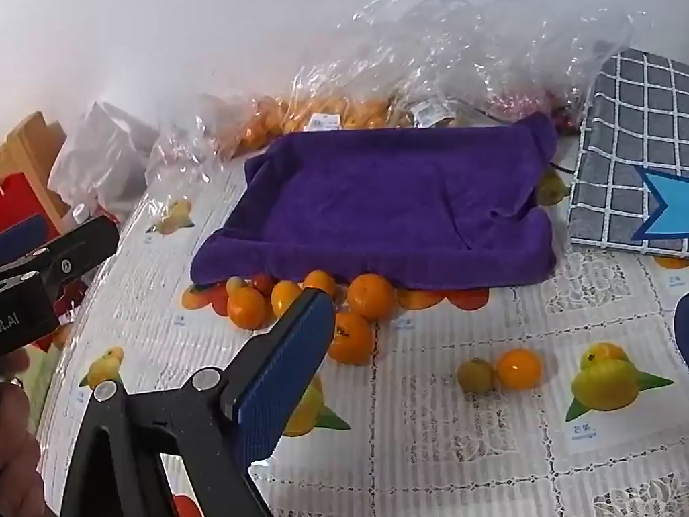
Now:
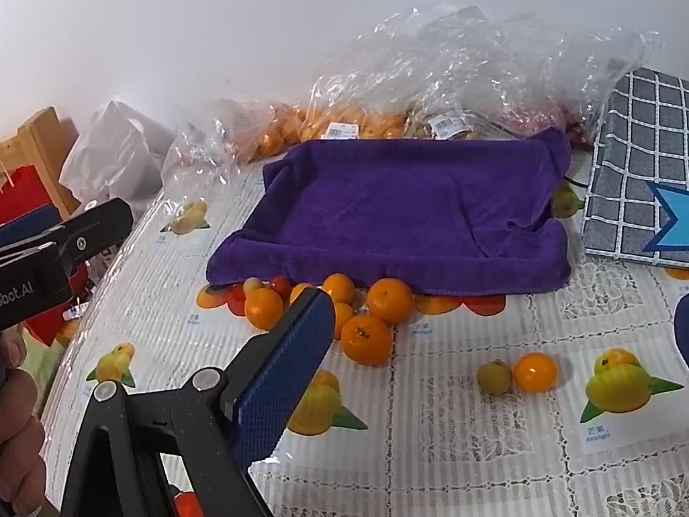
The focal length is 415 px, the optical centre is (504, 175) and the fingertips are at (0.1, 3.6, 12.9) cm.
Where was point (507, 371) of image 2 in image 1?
[488, 368]
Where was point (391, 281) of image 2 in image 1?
[371, 277]
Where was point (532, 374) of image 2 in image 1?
[514, 370]
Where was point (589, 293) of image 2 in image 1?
[575, 285]
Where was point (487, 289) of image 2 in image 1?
[471, 282]
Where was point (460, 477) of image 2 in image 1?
[443, 478]
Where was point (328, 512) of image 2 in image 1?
[314, 513]
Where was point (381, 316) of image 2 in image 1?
[361, 313]
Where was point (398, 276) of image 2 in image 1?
[378, 271]
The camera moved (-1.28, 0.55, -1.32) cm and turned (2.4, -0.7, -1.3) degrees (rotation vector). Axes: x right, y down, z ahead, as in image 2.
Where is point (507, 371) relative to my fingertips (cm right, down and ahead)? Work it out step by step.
In image 1: (488, 368)
Lens distortion: noticeable, but triangulation still works here
With the camera's turn undone = (488, 368) rotated by (-2.4, 0.7, 1.3) degrees = (488, 389)
Shift in x = 488 - 507 = -19 px
Pixels from centre = 488 - 504 = -16 px
Depth = (focal length · move right - pixels from centre · move ahead) / shift = (415 · (-1.28) - (-16) · (-1.32)) / (-19) = (-531.2 - 21.12) / (-19) = -552.32 / (-19) = 29.1 cm
Right of the camera ≈ 0.2 cm
Down from the camera ≈ 14.9 cm
Offset = (right, down, depth) - fingertips = (0.2, 14.9, 29.1) - (0.1, 3.6, 12.9) = (0.1, 11.3, 16.2) cm
Between the fingers? no
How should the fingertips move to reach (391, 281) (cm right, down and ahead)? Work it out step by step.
In image 1: (371, 277)
Lens distortion: too large to triangulate
Estimated depth ≈ 34.4 cm
Right of the camera ≈ -9.8 cm
Down from the camera ≈ 9.2 cm
Offset = (right, down, depth) - fingertips = (-9.8, 9.2, 34.4) - (0.1, 3.6, 12.9) = (-9.9, 5.6, 21.5) cm
Between the fingers? no
